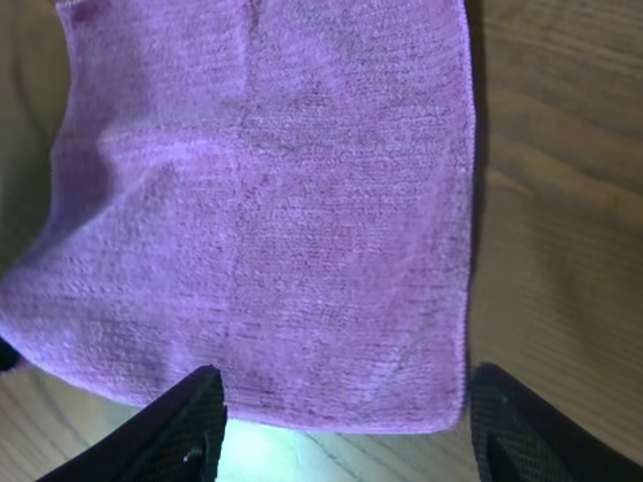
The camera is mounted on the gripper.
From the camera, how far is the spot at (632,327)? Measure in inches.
Close to 7.8 in.
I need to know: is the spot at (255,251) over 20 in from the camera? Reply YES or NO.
NO
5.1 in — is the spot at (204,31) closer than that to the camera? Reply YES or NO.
NO
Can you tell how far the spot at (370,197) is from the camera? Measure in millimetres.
249 mm, roughly.
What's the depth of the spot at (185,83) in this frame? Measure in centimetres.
29.9 cm.
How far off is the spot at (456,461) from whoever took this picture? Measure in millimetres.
It's 214 mm away.
